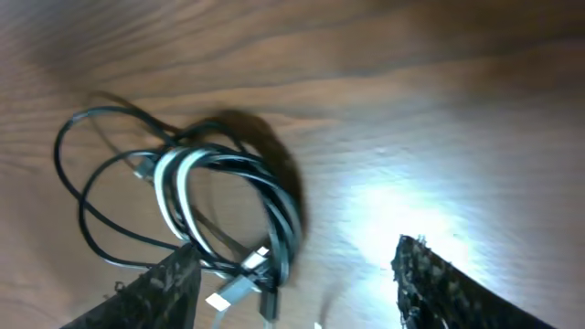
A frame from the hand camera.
Query: Could you tell me how far apart the coil located at (219,206) and point (399,109) really are?
Result: 14.1 cm
Query: Give me the direct distance from point (93,148) to point (306,32).
Result: 22.8 cm
Query: camera to the coil located at (219,206) distance pls
Result: 21.7 cm
Query: how far is it point (257,285) to point (142,126)
Result: 14.6 cm
Query: How far away from the viewer does point (358,167) sit?
Result: 15.9 cm
